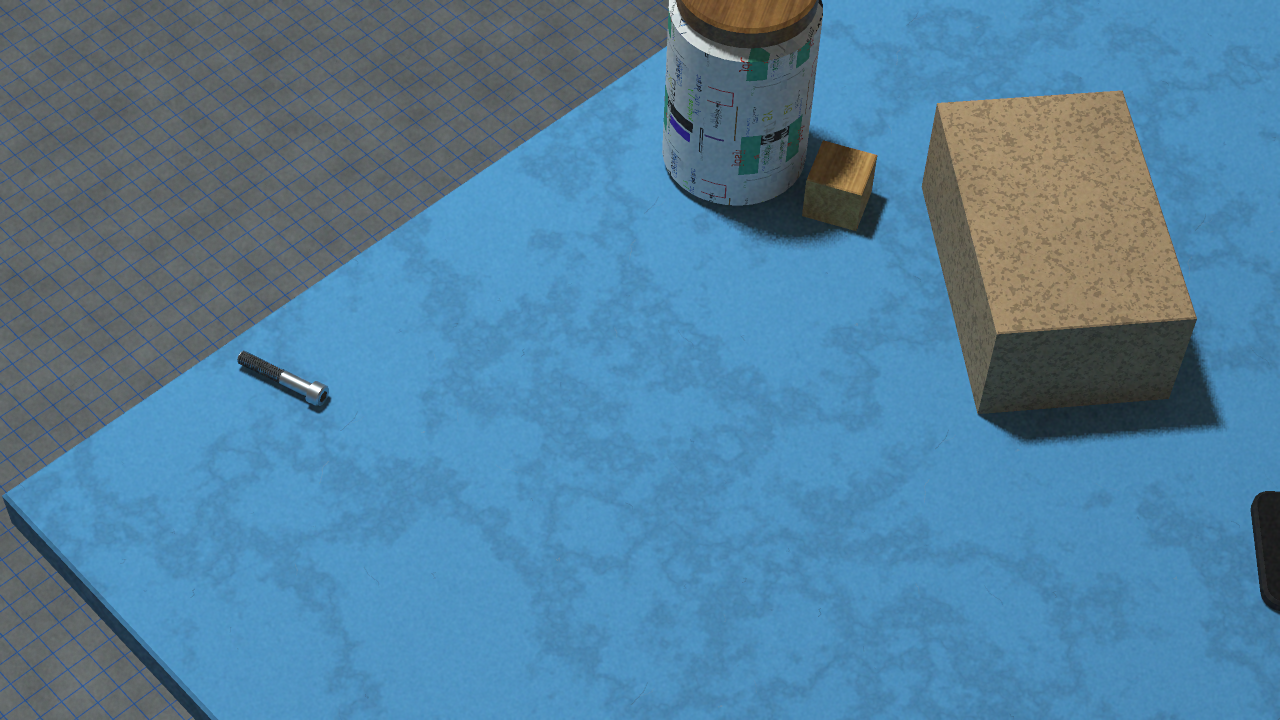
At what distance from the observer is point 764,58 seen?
121.3 cm

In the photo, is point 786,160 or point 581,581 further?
point 786,160

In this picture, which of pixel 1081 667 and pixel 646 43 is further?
pixel 646 43

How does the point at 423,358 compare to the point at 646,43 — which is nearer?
the point at 423,358

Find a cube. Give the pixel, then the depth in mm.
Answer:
[839,185], 1282 mm

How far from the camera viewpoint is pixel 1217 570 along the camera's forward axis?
46.19 inches

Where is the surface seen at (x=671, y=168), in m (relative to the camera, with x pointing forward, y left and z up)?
(1.314, -0.018, 0.110)

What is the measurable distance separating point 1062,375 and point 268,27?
5.423 feet

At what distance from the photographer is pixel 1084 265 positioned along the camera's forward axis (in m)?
1.199

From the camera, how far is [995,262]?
119.9cm

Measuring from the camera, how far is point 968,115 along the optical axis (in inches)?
49.68

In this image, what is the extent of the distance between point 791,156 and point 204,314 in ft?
4.102

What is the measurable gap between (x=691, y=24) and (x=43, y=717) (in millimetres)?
1197

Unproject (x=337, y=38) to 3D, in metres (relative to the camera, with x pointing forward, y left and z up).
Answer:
(2.662, 0.353, 0.375)

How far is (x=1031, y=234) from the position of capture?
47.69 inches

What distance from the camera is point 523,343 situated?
125.1 centimetres

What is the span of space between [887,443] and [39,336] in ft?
4.603

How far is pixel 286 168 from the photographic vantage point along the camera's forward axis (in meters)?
2.540
